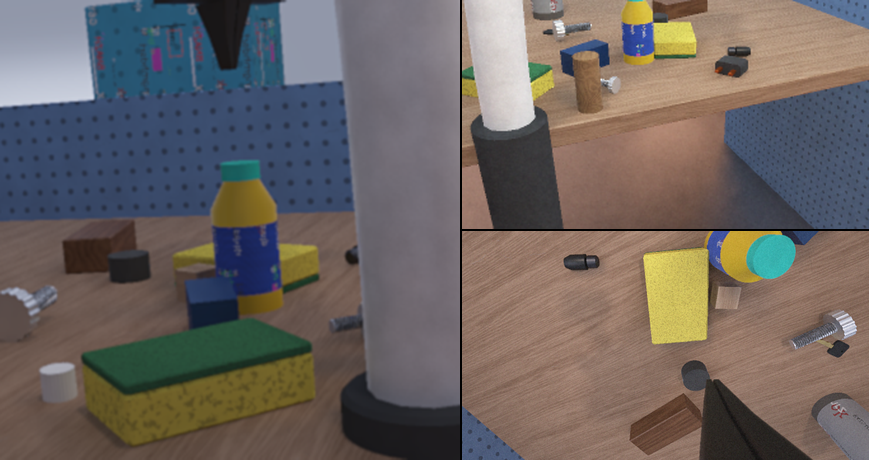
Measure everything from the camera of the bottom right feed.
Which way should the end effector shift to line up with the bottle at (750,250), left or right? right
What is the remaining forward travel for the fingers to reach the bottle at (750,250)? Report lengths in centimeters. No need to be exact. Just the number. 8
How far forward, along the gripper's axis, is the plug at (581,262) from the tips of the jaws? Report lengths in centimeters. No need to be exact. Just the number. 17
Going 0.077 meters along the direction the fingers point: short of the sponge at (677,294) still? Yes.
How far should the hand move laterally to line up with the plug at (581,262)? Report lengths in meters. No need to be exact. 0.11 to the left
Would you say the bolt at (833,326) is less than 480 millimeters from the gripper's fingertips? Yes.
